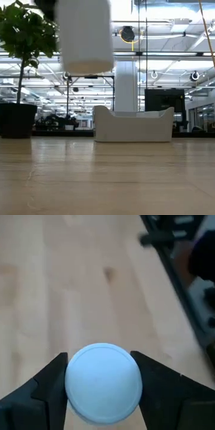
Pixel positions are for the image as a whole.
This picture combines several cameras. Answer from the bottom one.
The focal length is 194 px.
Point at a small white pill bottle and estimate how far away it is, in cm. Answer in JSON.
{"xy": [102, 382], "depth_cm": 8.5}
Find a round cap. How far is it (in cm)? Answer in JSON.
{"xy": [73, 388], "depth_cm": 8.4}
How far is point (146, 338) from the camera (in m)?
0.245
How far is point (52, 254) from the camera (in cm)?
33.5
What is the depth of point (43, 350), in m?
0.249
